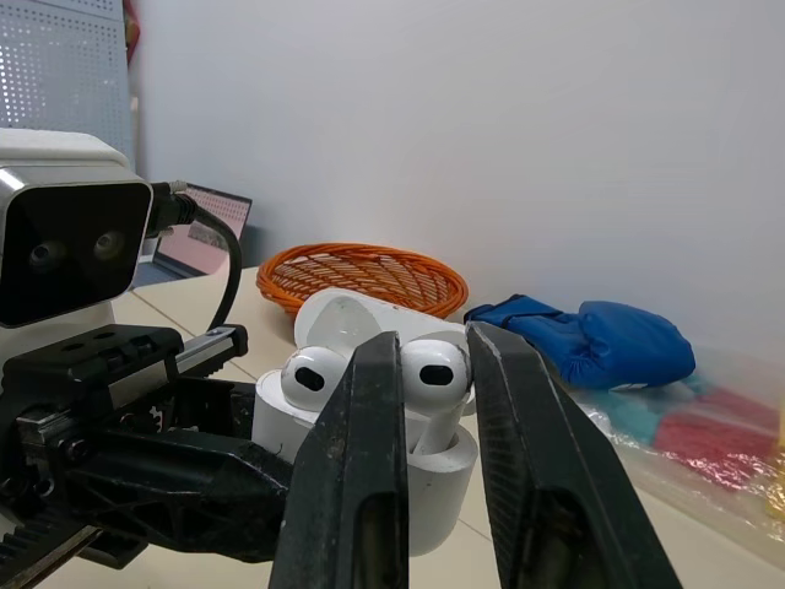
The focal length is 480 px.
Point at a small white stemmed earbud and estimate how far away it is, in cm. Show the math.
Location: (312, 373)
Edges: (296, 405), (324, 348)
Size in the image = √((324 − 296)² + (405 − 348)²) = 64 px
Real size ≈ 1.3 cm
Depth = focal length × real size ÷ size in the image = 480 × 1.3 ÷ 64 = 9.8 cm
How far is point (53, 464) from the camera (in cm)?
10.8
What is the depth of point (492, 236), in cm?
70.2
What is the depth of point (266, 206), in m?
1.020
